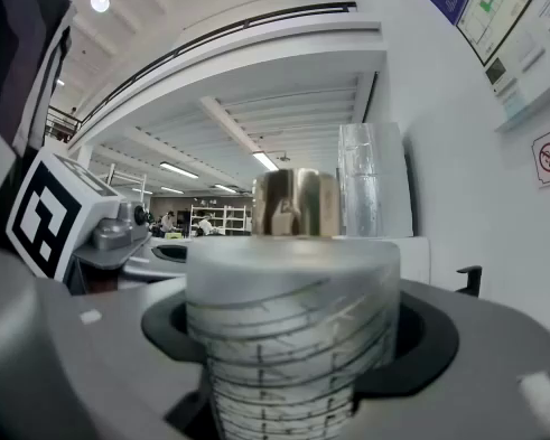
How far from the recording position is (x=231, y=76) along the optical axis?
44.99 inches

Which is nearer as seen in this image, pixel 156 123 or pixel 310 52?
pixel 310 52

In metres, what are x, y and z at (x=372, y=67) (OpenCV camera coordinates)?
(0.762, -1.202, 0.882)

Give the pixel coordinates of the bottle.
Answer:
[290,356]

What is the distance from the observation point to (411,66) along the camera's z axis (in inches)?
19.70

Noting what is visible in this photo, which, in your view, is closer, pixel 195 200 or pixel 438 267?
pixel 438 267

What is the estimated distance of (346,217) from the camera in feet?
2.668

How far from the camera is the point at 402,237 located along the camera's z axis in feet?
2.273

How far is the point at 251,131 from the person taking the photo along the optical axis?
99.69 inches

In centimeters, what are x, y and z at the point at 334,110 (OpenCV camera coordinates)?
(76.2, -142.7, 183.3)

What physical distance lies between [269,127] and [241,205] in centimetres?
435.1

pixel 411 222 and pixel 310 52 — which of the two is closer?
pixel 411 222

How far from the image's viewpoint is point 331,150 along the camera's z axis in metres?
3.016

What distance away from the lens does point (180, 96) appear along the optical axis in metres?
1.372

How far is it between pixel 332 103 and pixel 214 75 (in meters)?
1.405

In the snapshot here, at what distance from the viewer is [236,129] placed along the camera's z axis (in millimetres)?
2341

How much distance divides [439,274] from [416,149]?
652mm

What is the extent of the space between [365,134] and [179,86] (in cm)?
173.0
